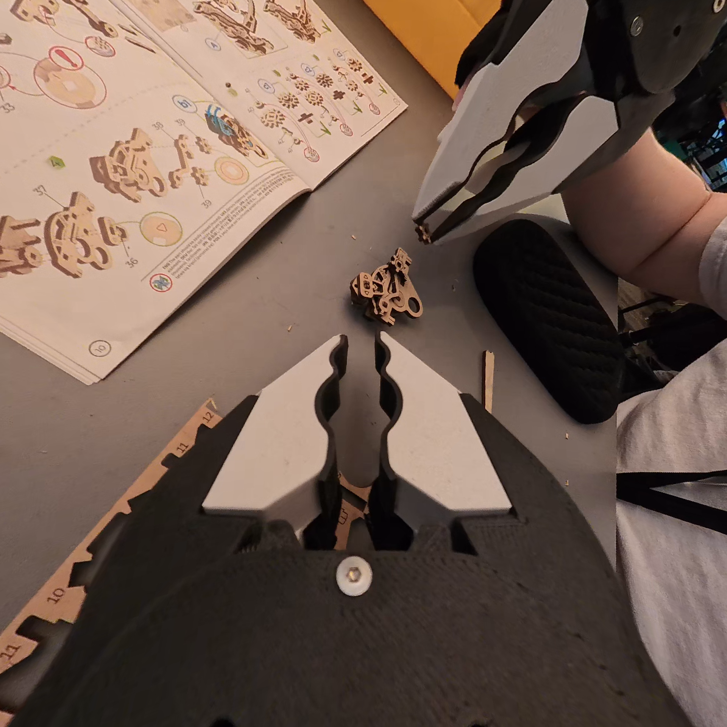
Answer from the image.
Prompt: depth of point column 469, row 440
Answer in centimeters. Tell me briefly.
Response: The distance from the camera to point column 469, row 440 is 7.9 centimeters.

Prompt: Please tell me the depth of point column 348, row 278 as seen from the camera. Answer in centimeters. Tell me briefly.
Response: The distance between the lens and point column 348, row 278 is 18.2 centimeters.

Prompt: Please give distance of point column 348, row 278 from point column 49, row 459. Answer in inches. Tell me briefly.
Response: The distance of point column 348, row 278 from point column 49, row 459 is about 5.9 inches.

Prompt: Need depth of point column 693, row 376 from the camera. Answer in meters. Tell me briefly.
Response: The depth of point column 693, row 376 is 0.278 meters.

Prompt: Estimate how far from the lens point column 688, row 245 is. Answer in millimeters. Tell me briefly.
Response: From the viewpoint of this photo, point column 688, row 245 is 299 millimeters away.

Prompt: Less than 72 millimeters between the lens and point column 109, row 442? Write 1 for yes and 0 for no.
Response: 0

